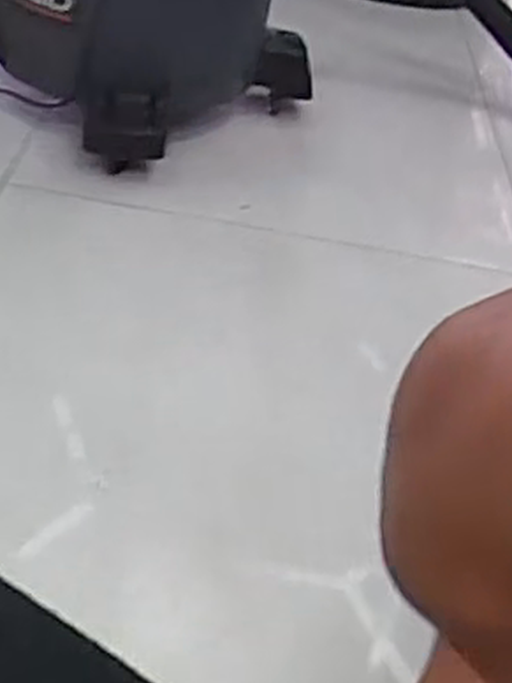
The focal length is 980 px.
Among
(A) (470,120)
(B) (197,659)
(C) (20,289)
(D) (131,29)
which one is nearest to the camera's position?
(B) (197,659)

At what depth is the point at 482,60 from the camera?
1555 millimetres

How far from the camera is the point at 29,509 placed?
704 millimetres

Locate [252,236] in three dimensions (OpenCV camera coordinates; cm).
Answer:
(-0.5, -11.3, 105.7)

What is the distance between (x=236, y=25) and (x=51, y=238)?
42.5 centimetres

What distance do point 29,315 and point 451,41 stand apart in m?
0.981

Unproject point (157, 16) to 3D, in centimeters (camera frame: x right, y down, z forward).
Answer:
(-11.5, -38.2, 113.0)

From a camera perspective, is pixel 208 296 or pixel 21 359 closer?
pixel 21 359

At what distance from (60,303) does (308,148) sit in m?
0.520

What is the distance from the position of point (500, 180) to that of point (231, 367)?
729 mm

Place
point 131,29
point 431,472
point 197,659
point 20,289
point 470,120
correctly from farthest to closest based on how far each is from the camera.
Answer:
1. point 470,120
2. point 131,29
3. point 20,289
4. point 197,659
5. point 431,472

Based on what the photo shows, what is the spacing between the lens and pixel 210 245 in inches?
40.50

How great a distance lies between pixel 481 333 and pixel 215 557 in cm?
47.2

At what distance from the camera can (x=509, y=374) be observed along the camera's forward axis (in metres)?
0.251

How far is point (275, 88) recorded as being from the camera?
1257 millimetres

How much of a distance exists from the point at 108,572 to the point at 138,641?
0.059 meters

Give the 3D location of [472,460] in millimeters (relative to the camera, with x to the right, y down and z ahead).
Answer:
(53, 29, 253)

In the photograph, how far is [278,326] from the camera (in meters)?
0.949

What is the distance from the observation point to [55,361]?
84.3 centimetres

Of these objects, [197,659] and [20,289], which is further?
[20,289]

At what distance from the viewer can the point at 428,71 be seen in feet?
4.988

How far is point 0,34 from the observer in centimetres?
115.9
